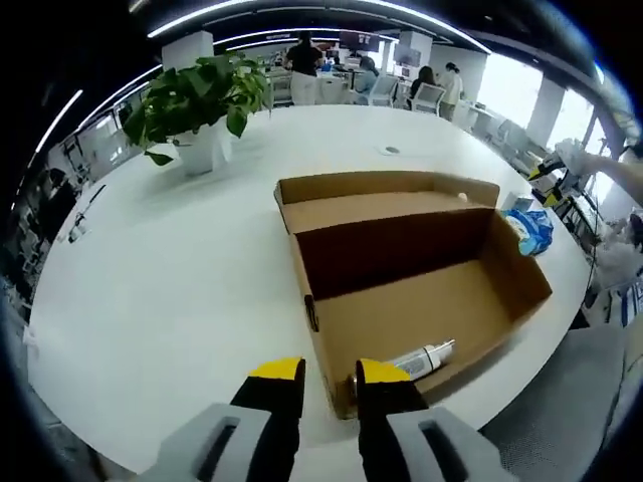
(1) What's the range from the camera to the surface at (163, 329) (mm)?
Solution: 205 millimeters
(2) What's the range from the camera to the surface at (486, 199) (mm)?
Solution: 256 millimeters
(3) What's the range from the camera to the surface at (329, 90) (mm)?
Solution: 2123 millimeters
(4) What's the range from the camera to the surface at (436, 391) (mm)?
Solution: 182 millimeters
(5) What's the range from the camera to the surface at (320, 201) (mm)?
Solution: 309 millimeters
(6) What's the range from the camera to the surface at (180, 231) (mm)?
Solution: 306 millimeters
